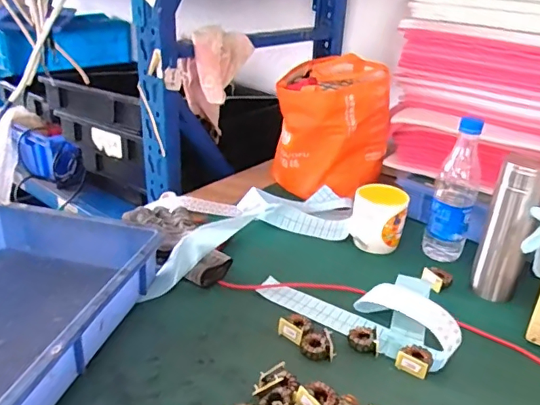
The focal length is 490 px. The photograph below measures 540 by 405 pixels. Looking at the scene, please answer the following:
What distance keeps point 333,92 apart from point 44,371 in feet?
1.983

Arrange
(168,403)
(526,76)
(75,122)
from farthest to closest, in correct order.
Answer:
(75,122), (526,76), (168,403)

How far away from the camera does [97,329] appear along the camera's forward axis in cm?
54.9

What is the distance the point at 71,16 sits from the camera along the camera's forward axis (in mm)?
1515

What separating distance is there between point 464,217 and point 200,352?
1.424ft

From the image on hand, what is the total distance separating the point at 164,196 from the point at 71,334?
46.9 cm

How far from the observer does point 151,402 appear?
1.684 feet

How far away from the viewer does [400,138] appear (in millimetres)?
941

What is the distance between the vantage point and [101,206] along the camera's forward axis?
127.1cm

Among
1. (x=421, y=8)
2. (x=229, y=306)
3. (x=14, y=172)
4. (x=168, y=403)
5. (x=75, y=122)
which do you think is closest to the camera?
(x=168, y=403)

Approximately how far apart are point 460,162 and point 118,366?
1.757 ft

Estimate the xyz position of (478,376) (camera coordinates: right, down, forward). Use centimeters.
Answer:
(23.6, 19.7, 55.6)

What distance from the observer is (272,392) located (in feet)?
1.640

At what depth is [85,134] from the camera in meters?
1.154

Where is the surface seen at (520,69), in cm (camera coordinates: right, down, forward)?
(41.0, -21.9, 80.4)

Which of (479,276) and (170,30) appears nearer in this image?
(479,276)

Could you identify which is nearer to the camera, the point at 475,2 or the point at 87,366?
the point at 87,366

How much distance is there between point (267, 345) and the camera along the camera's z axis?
0.595 metres

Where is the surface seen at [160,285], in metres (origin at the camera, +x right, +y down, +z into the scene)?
(-0.151, 0.115, 0.679)

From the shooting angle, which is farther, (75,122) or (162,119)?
(75,122)

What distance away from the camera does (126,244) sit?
0.725m

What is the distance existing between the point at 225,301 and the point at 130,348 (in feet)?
0.481

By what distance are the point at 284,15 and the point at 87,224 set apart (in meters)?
1.022
